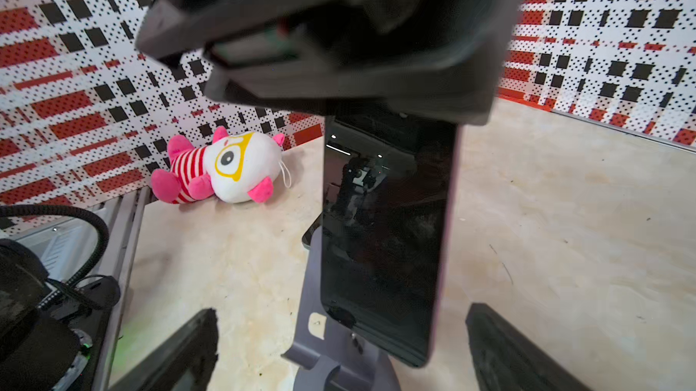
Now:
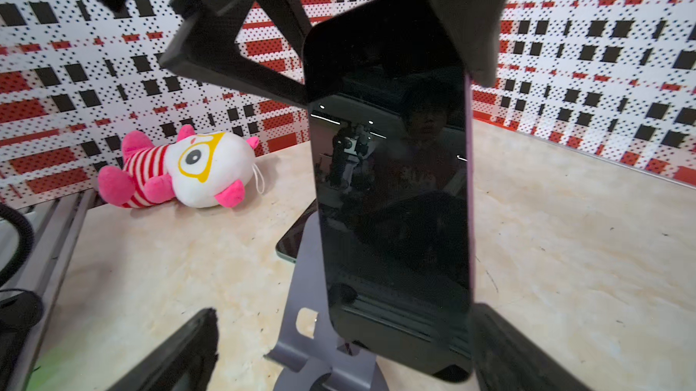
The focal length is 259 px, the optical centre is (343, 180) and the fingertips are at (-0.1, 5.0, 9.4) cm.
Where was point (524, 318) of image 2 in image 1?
[537, 312]
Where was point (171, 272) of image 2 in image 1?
[214, 261]
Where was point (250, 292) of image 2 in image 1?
[280, 279]
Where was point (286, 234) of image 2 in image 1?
[311, 227]
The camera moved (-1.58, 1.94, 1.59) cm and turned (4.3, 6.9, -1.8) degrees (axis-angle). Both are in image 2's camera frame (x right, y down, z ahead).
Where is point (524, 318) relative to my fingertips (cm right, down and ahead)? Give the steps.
Match in image 1: (537, 312)
Lens distortion: small
Corrected for the turn = (537, 312) rotated by (-4.3, -6.9, 1.8) degrees = (495, 331)
Shift in x = 495 - 524 = -29 px
Pixels from centre = 495 - 343 = 152 px
Depth = (focal length × move right - pixels from centre × move ahead) / shift = (259 × (-1.58) - 152 × 1.59) / (-29) = (-409.22 - 241.68) / (-29) = -650.9 / (-29) = 22.4 cm
Right of the camera ≈ 15.7 cm
Down from the camera ≈ 11.2 cm
Offset = (right, down, depth) - fingertips = (15.7, 11.2, 22.4) - (-0.1, 5.0, 9.4) = (15.8, 6.2, 13.0) cm
Between the fingers? no
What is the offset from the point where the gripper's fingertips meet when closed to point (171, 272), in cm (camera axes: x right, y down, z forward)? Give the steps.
Match in image 1: (214, 261)
Lens distortion: small, but non-square pixels can throw off triangulation
Depth by eye ≈ 28.1 cm
Right of the camera ≈ -18.8 cm
Down from the camera ≈ 9.4 cm
Offset = (right, down, depth) - fingertips = (-18.8, 9.4, 28.1) - (-0.1, 5.0, 9.4) = (-18.7, 4.4, 18.7) cm
Between the fingers? no
